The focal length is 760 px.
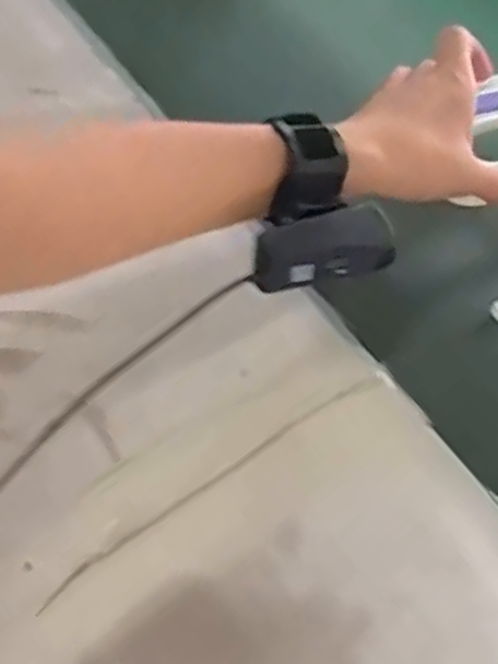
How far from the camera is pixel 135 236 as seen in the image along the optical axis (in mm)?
379

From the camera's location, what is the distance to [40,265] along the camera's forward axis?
362mm

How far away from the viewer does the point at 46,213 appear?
1.164 ft

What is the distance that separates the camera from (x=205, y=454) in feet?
1.437

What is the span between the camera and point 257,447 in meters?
0.445

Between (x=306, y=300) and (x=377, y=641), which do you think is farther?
(x=306, y=300)

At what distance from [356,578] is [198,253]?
0.703 feet

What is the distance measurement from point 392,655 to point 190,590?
0.109m

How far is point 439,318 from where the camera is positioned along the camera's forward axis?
0.552 m

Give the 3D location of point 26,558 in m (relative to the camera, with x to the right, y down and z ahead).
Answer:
(-0.118, 0.120, 0.400)

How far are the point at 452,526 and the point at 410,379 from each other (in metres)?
0.142

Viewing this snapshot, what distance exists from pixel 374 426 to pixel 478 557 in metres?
0.089

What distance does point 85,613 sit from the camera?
39.3 cm

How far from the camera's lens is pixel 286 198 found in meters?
0.388

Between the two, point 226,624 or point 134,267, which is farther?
point 134,267

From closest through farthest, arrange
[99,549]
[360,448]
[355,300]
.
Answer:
[99,549] → [360,448] → [355,300]

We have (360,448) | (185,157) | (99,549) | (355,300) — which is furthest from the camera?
(355,300)

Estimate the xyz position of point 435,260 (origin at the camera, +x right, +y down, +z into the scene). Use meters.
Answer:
(0.133, -0.052, 0.552)

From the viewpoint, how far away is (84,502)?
41.7cm

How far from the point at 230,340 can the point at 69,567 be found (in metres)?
0.161

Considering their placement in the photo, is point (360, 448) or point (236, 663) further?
point (360, 448)

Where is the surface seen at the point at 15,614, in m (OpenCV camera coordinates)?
(-0.120, 0.145, 0.388)
